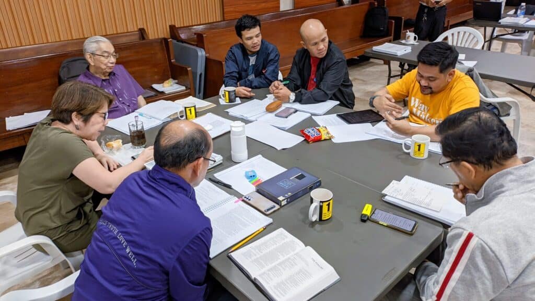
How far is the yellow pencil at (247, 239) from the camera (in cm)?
133.2
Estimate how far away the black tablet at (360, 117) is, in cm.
231.8
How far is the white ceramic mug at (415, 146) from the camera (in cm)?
183.5
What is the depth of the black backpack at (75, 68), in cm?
351.2
